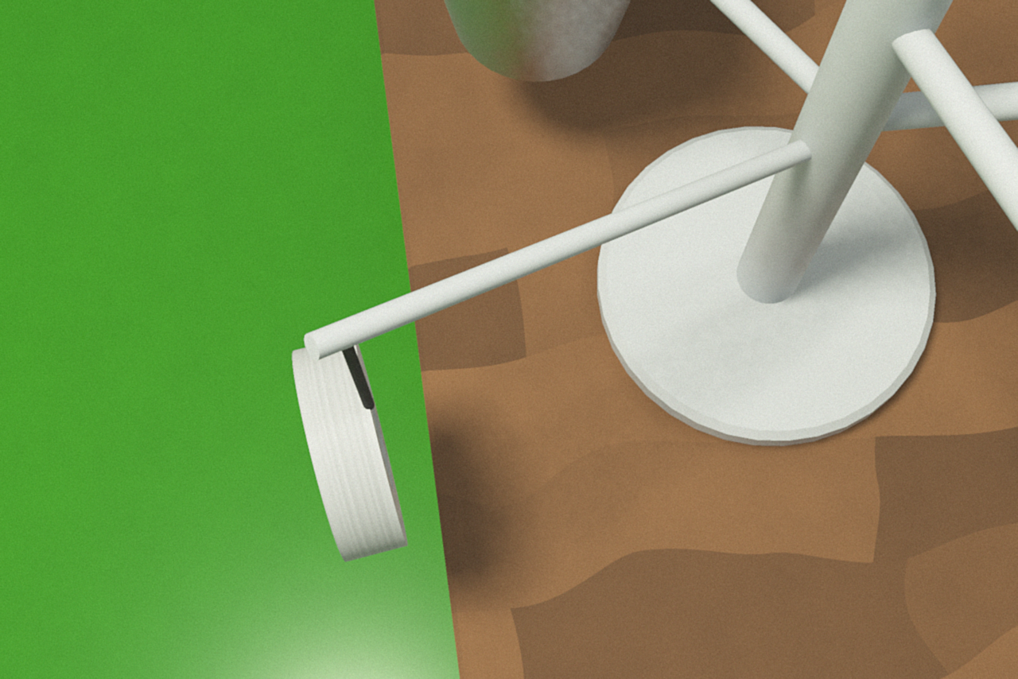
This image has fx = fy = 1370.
From the camera's point of view, which is nearer: the spot at [189, 499] or the spot at [727, 230]? Use a full sentence.
In the depth comparison of the spot at [189, 499] and the spot at [727, 230], the closer one is the spot at [727, 230].

From the camera's point of view, which is nearer: the spot at [520, 90] or the spot at [144, 116]? Use a full sentence.
In the depth comparison of the spot at [520, 90] and the spot at [144, 116], the closer one is the spot at [520, 90].

From the camera's point of view, which is nearer: the spot at [395, 512] or the spot at [49, 504]? Use a full sentence.
In the depth comparison of the spot at [395, 512] and the spot at [49, 504], the closer one is the spot at [395, 512].

What's the distance from my viewpoint to the spot at [694, 283], in m? Use a full sentence.
The z-distance from the camera to the spot at [694, 283] is 0.527 metres.

